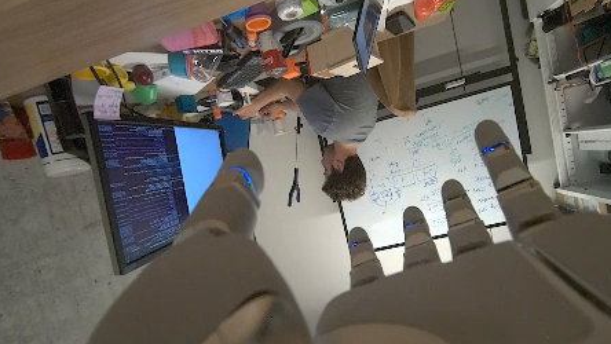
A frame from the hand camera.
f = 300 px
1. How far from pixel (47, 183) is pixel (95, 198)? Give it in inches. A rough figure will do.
7 inches
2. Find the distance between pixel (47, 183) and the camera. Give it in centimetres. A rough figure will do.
116 centimetres
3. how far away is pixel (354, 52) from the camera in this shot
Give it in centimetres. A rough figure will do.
95 centimetres
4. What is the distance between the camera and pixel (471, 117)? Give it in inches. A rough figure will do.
71 inches
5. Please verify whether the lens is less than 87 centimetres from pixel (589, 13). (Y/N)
N
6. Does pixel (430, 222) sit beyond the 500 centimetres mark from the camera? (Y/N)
N
